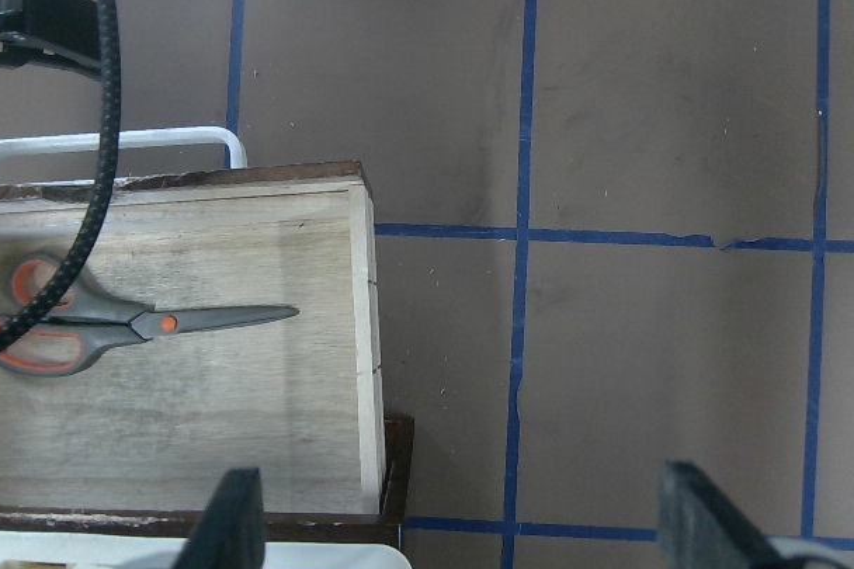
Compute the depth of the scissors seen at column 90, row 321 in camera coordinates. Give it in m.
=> 0.417 m
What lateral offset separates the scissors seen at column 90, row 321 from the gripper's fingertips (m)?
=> 0.217 m left
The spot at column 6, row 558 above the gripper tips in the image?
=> no
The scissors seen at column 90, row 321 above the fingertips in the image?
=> yes
